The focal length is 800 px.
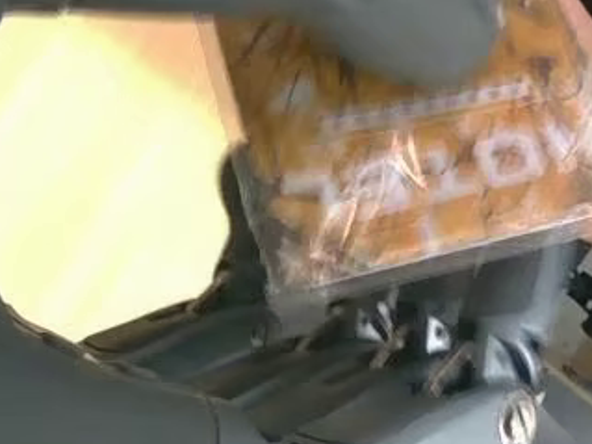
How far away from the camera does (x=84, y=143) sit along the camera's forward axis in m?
0.490

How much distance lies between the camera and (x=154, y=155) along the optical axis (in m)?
0.522

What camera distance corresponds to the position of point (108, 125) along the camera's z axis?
1.612 feet

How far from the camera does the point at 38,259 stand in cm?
51.3

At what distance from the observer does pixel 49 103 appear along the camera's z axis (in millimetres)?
463

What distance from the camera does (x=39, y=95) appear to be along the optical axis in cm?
45.9

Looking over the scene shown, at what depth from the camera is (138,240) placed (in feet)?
1.805
